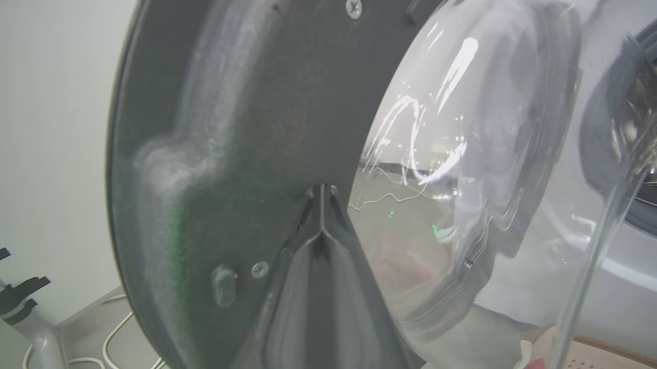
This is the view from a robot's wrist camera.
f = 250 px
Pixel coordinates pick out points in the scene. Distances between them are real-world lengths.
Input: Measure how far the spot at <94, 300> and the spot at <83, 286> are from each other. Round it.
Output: Around 6 cm, point to point.
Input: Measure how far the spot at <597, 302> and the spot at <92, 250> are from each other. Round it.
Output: Around 105 cm, point to point.
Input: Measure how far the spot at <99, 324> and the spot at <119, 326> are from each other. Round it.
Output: Around 6 cm, point to point.
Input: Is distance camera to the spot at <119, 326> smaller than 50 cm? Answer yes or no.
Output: No
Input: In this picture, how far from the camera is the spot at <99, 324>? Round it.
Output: It's roughly 64 cm from the lens.
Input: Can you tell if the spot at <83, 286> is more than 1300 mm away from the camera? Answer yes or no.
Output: No
